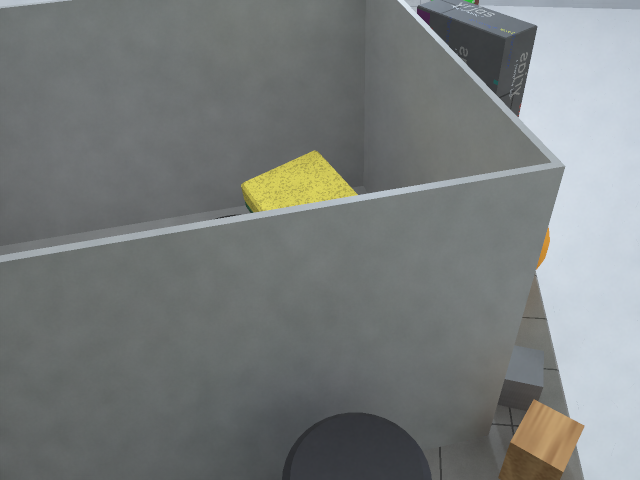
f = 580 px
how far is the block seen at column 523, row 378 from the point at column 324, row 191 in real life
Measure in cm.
The direct distance between the point at column 324, row 191 and the block seen at column 523, row 378 works out to 18.7 cm.
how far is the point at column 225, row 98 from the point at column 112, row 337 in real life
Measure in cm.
The direct distance between the point at column 112, row 337 and the point at column 225, row 98 works out to 30.8 cm.
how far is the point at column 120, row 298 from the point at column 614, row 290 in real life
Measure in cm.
The direct distance between the point at column 614, row 290 and the point at column 120, row 298 works out to 165.6 cm.
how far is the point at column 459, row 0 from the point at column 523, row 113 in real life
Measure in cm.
The direct distance between the point at column 523, row 113 and the point at column 459, row 0 works out to 202.6 cm.
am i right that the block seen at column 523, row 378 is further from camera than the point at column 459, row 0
No
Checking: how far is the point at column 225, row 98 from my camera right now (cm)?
The point at column 225, row 98 sits 51.6 cm from the camera.
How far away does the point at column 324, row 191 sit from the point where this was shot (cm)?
Seen from the camera, the point at column 324, row 191 lies at a depth of 41.4 cm.
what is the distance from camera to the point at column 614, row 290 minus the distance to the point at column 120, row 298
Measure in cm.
The point at column 614, row 290 sits deeper in the scene than the point at column 120, row 298, by 138.2 cm.
